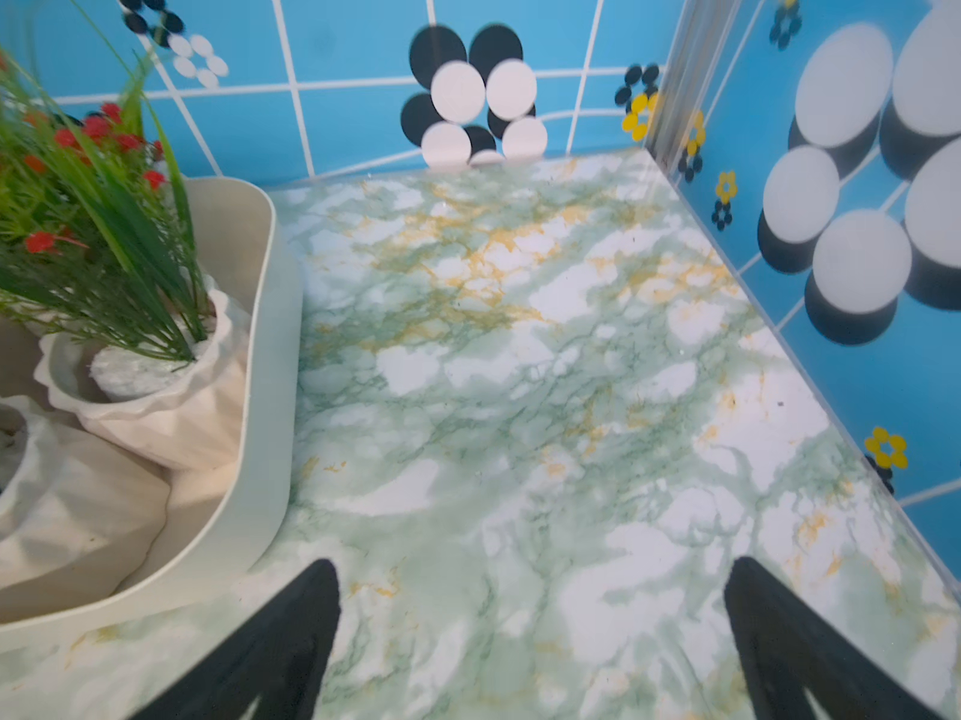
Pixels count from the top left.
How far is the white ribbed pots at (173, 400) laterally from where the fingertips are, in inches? left: 6.9
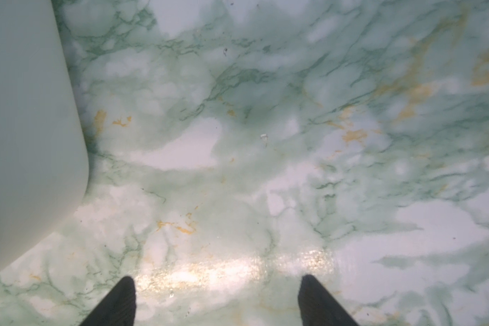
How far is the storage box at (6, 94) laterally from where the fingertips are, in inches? left: 3.5
